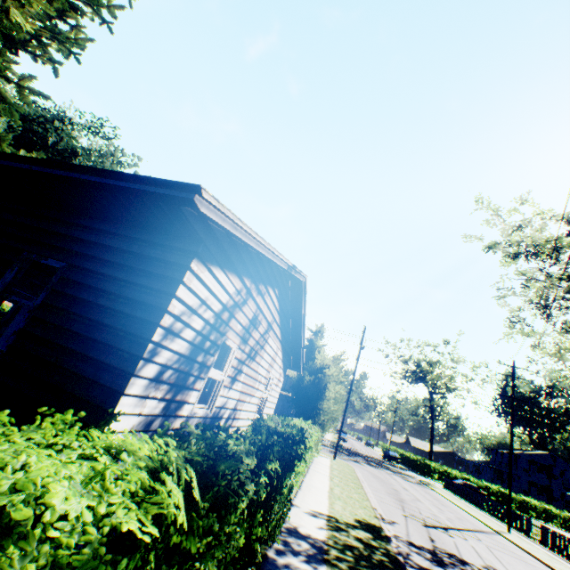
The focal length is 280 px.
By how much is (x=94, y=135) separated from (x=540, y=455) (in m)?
84.5

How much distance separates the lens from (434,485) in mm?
33438

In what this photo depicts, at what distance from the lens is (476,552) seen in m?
11.5

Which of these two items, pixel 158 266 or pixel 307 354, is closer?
pixel 158 266

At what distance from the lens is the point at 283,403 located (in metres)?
52.8

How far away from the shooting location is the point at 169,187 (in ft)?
10.7

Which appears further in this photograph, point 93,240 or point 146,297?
point 93,240

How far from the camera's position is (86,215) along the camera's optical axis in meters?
5.02

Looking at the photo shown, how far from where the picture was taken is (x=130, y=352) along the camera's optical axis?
381cm

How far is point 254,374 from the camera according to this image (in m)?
8.63

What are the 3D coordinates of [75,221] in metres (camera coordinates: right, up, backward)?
(-3.72, 1.13, -5.05)

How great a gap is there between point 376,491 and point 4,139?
71.9 ft

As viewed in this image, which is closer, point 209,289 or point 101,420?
point 101,420

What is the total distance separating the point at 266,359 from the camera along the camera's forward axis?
957 centimetres

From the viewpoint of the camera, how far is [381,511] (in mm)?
12625

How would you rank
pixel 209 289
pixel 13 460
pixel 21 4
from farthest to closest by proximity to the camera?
pixel 21 4 > pixel 209 289 > pixel 13 460

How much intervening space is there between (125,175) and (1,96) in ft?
17.6

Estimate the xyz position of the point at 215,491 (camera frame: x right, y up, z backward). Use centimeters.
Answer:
(-78, -233, -322)

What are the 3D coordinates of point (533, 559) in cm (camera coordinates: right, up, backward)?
(1235, -1368, -1419)

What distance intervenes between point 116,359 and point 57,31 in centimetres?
853

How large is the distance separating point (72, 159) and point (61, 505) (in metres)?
34.9

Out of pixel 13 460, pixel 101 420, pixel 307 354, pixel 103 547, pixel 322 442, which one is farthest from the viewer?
pixel 307 354

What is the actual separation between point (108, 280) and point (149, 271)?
0.66 m
